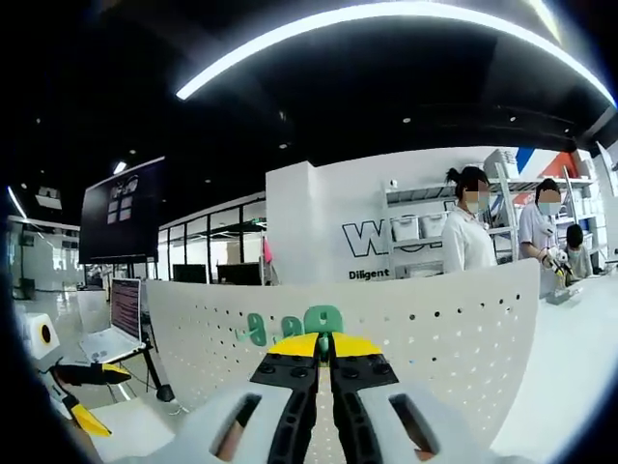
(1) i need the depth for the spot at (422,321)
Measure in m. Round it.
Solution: 0.17 metres
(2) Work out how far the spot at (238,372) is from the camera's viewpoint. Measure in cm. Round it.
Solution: 24 centimetres
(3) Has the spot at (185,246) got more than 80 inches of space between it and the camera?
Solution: yep
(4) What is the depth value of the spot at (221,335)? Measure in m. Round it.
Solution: 0.25 metres
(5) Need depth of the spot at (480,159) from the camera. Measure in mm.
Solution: 2136 millimetres
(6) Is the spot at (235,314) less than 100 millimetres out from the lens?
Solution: nope
